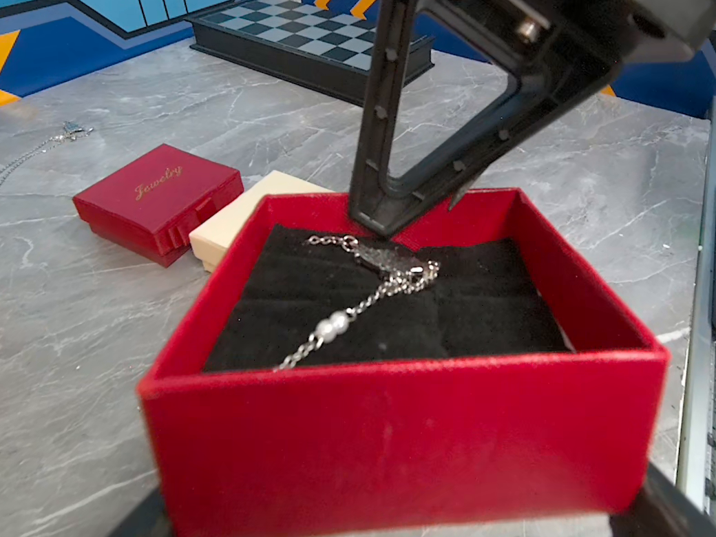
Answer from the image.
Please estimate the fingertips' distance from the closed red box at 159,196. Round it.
32 centimetres
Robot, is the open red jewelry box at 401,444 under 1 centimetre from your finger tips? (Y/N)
N
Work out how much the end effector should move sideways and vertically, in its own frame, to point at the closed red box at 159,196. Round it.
left by 19 centimetres, down by 6 centimetres
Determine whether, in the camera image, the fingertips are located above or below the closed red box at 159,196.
below
